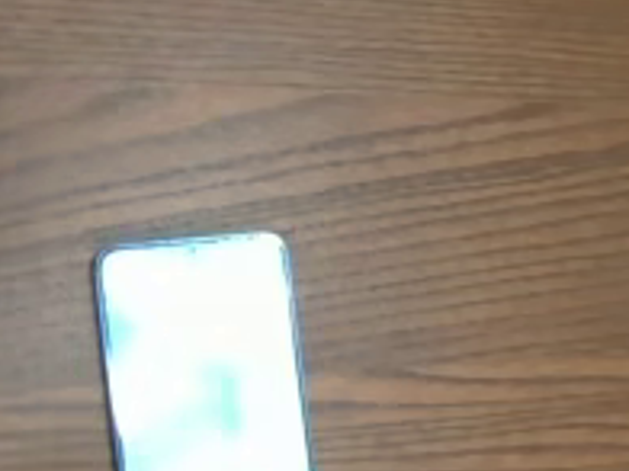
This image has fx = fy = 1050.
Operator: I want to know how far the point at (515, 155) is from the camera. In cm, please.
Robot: about 47.8 cm
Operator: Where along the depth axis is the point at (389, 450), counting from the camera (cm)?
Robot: about 44.0 cm
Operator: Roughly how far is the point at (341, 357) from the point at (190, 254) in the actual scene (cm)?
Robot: about 7.7 cm
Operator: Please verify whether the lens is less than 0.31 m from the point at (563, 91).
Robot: nope
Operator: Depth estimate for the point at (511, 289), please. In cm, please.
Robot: about 46.8 cm
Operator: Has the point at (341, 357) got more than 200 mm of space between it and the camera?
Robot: yep
